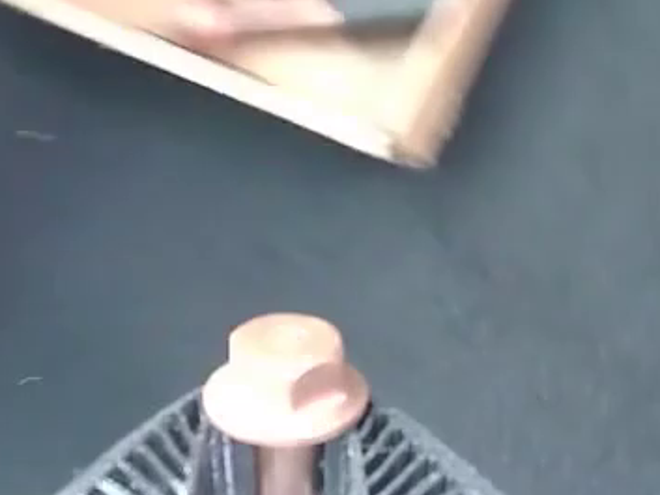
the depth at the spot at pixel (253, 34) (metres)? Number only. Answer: 0.241
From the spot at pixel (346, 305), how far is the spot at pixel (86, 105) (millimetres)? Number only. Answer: 105
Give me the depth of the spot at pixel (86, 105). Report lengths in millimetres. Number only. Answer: 271
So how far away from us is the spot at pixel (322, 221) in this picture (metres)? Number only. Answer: 0.246
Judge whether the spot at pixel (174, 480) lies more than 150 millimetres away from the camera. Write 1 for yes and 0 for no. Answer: 0
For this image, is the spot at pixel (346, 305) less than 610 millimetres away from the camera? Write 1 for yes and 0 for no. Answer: 1
